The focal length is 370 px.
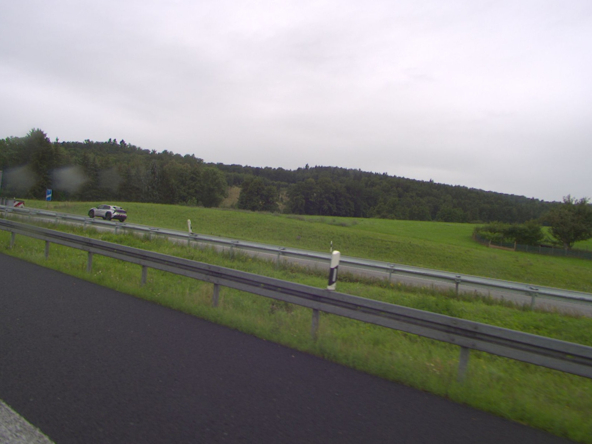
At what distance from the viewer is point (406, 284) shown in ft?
39.7

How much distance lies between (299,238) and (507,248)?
24501 millimetres

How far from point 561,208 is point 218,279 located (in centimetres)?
5255

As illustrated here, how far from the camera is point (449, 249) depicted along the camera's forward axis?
106ft

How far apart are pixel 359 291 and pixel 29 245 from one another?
395 inches

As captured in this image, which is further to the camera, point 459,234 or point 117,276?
point 459,234

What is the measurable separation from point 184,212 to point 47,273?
129 ft

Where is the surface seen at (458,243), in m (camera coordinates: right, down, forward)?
(17.87, 2.28, 40.58)

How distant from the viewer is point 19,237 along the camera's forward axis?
1191 centimetres

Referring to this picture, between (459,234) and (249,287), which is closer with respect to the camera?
(249,287)

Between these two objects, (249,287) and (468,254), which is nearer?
(249,287)

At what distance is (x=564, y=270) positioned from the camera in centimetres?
2833

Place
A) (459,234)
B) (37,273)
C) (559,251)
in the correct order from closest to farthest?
(37,273)
(559,251)
(459,234)

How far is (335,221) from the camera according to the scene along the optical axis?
48733mm

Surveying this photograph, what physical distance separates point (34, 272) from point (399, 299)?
805cm

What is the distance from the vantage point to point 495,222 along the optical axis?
47071mm

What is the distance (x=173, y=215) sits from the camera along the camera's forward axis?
148ft

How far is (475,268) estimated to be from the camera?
28782 millimetres

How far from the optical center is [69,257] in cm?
1007

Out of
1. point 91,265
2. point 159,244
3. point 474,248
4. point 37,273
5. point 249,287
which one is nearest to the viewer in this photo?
point 249,287

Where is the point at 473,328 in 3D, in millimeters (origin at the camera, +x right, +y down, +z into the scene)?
(3360, 1940, 6958)

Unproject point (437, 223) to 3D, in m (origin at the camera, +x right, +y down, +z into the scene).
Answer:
(23.62, 0.32, 61.85)

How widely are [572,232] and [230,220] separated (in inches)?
1549
